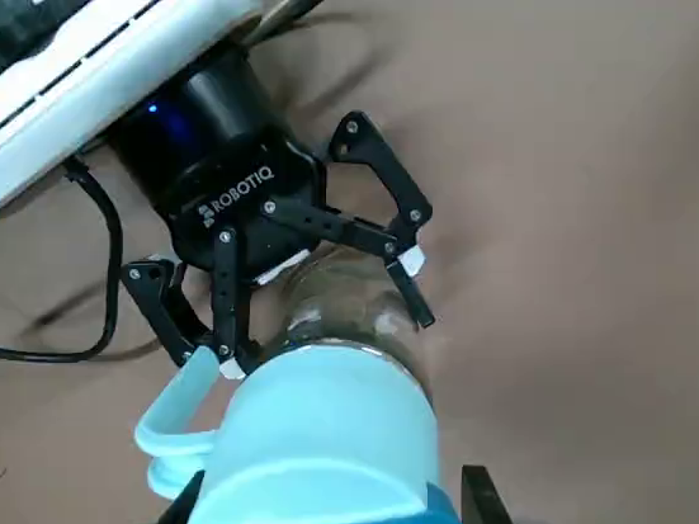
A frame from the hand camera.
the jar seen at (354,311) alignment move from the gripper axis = 1 mm right, then 48 mm up.
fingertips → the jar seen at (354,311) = 66 mm.
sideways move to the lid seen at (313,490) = 4 mm left.
